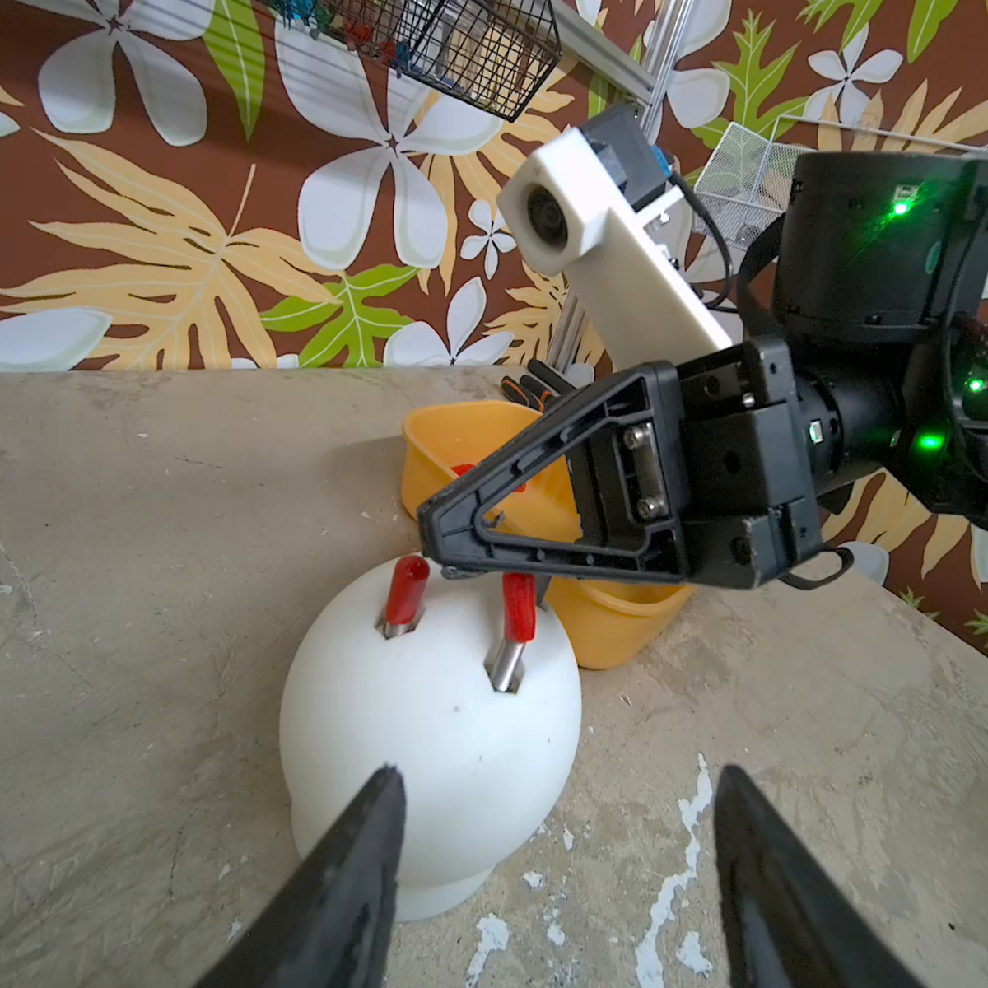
> distance left right from fingers to the white dome at column 430, row 726?
left by 4.3 centimeters
> Depth of the white dome at column 430, row 726 from the viewer?
17.4 centimeters
